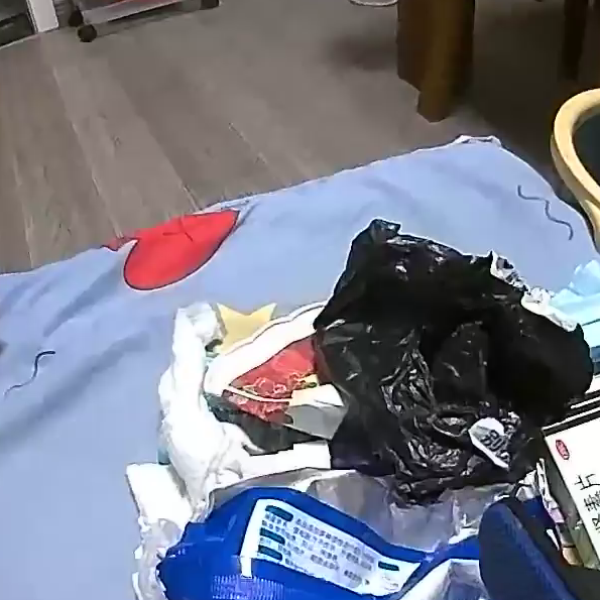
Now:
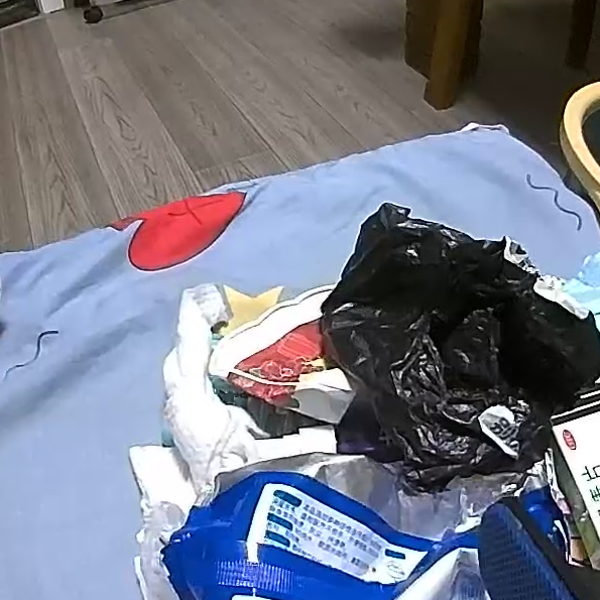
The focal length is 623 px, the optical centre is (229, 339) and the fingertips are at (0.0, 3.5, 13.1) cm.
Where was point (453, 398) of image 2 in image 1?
[443, 412]
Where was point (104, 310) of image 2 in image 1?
[100, 329]
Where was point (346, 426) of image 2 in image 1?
[339, 440]
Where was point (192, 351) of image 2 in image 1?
[186, 369]
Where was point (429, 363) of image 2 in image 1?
[418, 377]
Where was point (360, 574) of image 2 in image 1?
[353, 586]
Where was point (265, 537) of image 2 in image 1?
[258, 552]
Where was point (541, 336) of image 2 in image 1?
[527, 350]
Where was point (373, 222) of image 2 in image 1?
[363, 238]
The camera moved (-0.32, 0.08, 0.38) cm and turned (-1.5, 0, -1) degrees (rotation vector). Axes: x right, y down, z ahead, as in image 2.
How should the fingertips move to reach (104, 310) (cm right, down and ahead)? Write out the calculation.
Same point in image 1: (100, 329)
Lens distortion: small
Without the rotation = (100, 329) rotated by (1.5, 0, 1) degrees = (100, 310)
Disparity in x = 100 - 104 = -4 px, too small to triangulate
Depth by eye ~ 35.9 cm
Right of the camera = (x - centre x) * depth / focal length = (104 - 229) * 35.9 / 623 = -7.2 cm
Down from the camera = (y - centre y) * depth / focal length = (310 - 339) * 35.9 / 623 = -1.7 cm
From the fingertips = (right, down, depth) - fingertips = (-7.2, -1.7, 35.9) - (0.0, 3.5, 13.1) = (-7.2, -5.2, 22.8) cm
Would the fingertips close on that exact spot? no
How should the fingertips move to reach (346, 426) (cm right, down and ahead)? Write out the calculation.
Same point in image 1: (339, 440)
Lens distortion: small
Without the rotation = (339, 440) rotated by (1.5, 0, 1) degrees = (337, 425)
Disparity in x = 337 - 346 = -9 px, too small to triangulate
Depth by eye ~ 26.6 cm
Right of the camera = (x - centre x) * depth / focal length = (346 - 229) * 26.6 / 623 = 5.0 cm
Down from the camera = (y - centre y) * depth / focal length = (426 - 339) * 26.6 / 623 = 3.7 cm
From the fingertips = (right, down, depth) - fingertips = (5.0, 3.7, 26.6) - (0.0, 3.5, 13.1) = (5.0, 0.2, 13.5) cm
Would the fingertips close on that exact spot? no
